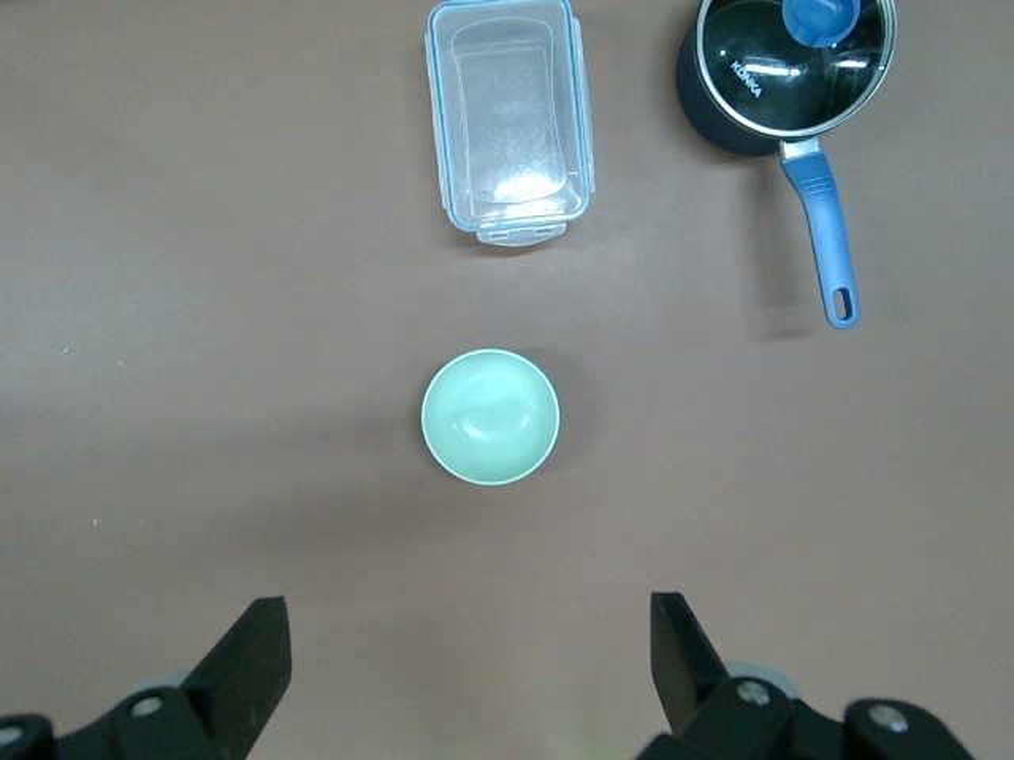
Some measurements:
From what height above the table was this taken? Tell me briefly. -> It's 63.6 centimeters up.
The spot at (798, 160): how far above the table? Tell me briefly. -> Its height is 7.5 centimeters.
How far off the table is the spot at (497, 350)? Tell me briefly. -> It's 2.0 centimeters up.
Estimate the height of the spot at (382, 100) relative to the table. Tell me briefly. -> It's 0.0 centimeters up.
